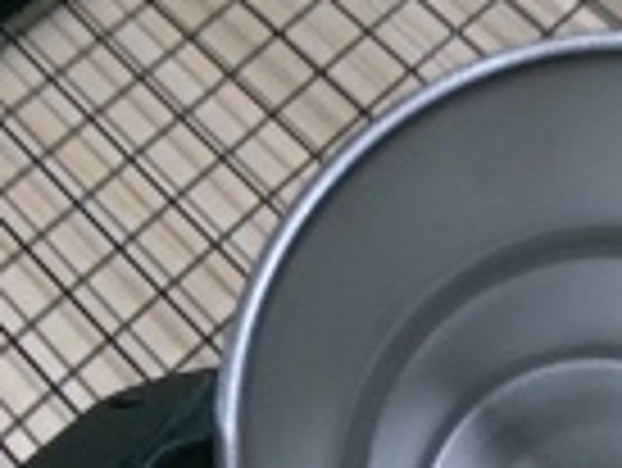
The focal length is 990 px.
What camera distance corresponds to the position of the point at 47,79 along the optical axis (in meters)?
0.23

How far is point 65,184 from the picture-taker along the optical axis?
0.713 feet

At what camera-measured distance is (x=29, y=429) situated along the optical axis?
0.20m

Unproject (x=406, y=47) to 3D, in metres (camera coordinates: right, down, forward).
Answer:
(0.021, -0.039, 0.215)

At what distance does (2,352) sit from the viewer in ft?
0.67

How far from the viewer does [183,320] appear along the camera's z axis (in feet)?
0.65

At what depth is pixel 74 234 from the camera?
21.2 centimetres

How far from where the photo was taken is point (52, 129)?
223mm

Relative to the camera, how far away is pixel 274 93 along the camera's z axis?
21.7 centimetres

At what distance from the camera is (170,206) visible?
210 millimetres
